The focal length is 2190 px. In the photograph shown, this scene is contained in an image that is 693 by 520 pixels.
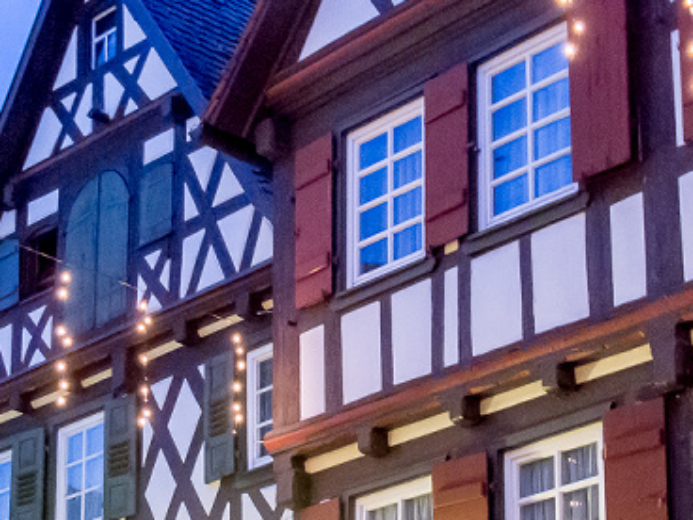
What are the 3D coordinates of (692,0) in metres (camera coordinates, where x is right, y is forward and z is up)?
(2.01, 12.80, 1.50)

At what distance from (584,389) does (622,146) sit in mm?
1444

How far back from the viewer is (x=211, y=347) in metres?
17.3

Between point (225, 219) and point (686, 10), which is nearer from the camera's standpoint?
point (686, 10)

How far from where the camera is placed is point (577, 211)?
13171 millimetres

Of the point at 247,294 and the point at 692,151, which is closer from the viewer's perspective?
the point at 692,151

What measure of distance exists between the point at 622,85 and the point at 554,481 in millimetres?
2384

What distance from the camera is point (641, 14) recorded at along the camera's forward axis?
43.4 feet

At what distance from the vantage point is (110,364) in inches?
714

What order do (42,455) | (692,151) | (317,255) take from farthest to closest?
(42,455) → (317,255) → (692,151)

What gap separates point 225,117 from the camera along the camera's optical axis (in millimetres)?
15916

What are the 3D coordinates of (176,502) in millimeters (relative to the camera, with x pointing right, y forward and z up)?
(-1340, 17110, -1901)

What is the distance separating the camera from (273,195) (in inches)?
634

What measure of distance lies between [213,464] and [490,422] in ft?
12.6

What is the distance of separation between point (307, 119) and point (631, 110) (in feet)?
11.0

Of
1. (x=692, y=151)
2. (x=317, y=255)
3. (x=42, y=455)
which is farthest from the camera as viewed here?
(x=42, y=455)

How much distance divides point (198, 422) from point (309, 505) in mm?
2726

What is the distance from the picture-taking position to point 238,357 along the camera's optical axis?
1691cm

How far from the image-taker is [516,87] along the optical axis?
14.0 meters

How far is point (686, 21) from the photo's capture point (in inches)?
506

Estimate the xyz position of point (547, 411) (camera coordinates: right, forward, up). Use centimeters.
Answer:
(120, 1311, -91)

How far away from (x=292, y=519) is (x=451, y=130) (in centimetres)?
330

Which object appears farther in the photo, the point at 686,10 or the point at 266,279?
the point at 266,279
